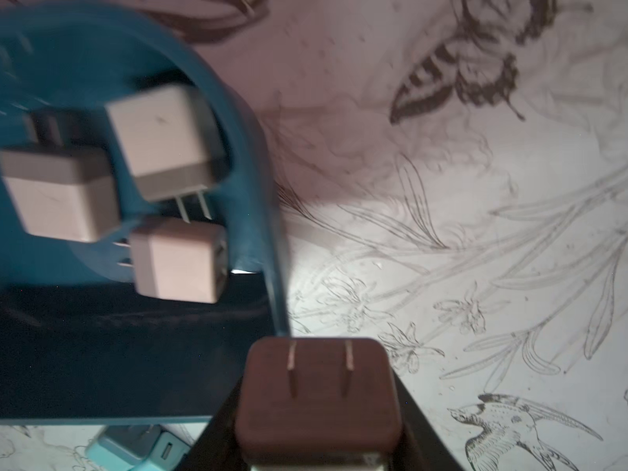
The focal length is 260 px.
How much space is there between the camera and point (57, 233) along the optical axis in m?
0.149

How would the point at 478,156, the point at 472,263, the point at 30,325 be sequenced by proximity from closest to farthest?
the point at 478,156, the point at 472,263, the point at 30,325

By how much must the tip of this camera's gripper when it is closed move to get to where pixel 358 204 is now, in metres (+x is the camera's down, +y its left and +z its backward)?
(-0.066, -0.024, -0.057)

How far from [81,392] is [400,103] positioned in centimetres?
23.4

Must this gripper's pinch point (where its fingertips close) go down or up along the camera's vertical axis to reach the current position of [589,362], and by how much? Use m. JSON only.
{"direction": "down", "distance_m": 0.033}

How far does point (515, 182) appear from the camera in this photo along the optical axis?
0.141 meters

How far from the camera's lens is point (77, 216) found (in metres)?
0.145

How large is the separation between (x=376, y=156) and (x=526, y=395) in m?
0.206

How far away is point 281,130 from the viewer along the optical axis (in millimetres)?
141

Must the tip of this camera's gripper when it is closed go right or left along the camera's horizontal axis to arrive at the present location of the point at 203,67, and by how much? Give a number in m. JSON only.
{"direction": "left", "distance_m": 0.035}

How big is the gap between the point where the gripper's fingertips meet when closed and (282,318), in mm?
27

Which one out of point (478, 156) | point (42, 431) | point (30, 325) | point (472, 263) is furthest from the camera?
point (42, 431)

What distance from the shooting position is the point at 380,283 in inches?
6.75

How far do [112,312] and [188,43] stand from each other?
176 millimetres

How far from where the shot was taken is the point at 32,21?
0.264ft

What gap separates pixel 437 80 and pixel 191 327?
0.201 metres

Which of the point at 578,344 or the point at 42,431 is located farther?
the point at 42,431

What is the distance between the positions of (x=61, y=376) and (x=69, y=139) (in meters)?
0.135

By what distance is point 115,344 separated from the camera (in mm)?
181

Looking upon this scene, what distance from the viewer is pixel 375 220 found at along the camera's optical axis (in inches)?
6.13

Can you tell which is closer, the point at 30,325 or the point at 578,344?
the point at 578,344

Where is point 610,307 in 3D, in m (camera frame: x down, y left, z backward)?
(0.043, -0.188, -0.165)

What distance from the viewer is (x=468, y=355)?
18.8cm

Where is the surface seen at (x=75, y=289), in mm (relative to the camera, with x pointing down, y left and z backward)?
(36, 172, -194)

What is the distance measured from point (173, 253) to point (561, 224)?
217 mm

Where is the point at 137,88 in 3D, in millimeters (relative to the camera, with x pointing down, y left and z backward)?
(-72, 93, -139)
